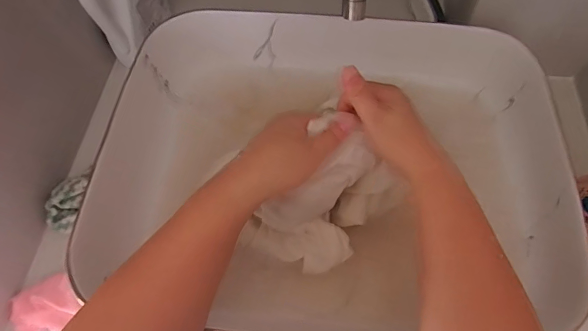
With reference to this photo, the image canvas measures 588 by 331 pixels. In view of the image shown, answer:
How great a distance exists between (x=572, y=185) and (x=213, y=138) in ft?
1.454

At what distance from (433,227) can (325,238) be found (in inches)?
5.75

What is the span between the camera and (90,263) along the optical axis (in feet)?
1.301

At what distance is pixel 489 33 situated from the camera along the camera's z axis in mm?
501

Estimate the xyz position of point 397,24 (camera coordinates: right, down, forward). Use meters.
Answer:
(0.147, -0.198, 0.545)

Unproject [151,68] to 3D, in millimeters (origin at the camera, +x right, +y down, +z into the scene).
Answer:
(-171, -119, 518)

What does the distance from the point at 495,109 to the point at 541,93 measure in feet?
0.266

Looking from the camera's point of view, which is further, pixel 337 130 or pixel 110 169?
pixel 110 169

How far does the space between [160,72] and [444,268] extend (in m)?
0.424

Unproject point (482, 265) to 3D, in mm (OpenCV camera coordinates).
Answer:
(146, 77, 286)

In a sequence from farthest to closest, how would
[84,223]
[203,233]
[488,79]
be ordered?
[488,79], [84,223], [203,233]

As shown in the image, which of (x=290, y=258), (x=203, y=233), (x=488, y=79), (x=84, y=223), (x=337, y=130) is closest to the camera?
(x=203, y=233)

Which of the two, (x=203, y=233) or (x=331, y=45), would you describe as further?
(x=331, y=45)

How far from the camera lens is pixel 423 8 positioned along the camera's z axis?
66.1 cm

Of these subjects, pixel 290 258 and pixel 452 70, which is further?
pixel 452 70

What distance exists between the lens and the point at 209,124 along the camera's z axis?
559 mm

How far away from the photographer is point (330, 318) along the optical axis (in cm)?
42.8

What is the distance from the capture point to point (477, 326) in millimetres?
278

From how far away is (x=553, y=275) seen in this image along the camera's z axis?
1.252 feet

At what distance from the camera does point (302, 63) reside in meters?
0.582

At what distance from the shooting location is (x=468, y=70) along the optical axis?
538mm

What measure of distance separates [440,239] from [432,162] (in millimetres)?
65

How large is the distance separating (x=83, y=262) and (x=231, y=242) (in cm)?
15.2
